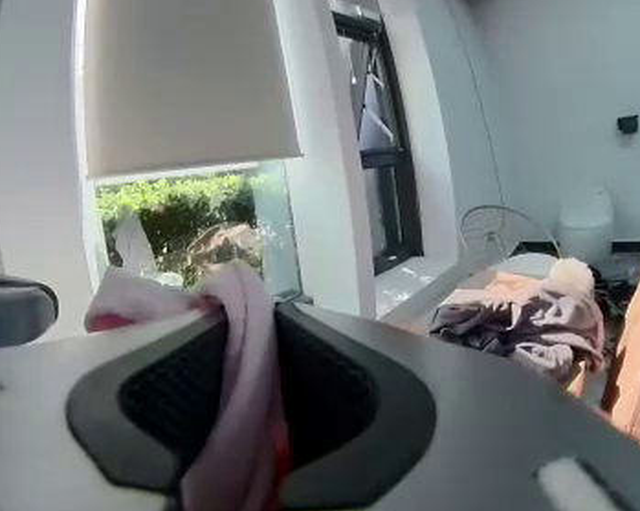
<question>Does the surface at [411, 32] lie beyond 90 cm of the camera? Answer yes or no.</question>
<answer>Yes</answer>
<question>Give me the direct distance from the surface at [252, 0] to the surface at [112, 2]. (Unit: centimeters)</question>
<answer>57.2 cm</answer>
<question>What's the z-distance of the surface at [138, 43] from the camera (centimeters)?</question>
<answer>57.6 cm</answer>
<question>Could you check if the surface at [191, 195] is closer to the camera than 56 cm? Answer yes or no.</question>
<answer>No</answer>
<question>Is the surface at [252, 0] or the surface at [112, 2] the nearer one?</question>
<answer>The surface at [112, 2]</answer>
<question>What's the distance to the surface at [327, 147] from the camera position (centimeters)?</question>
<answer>97.4 cm</answer>
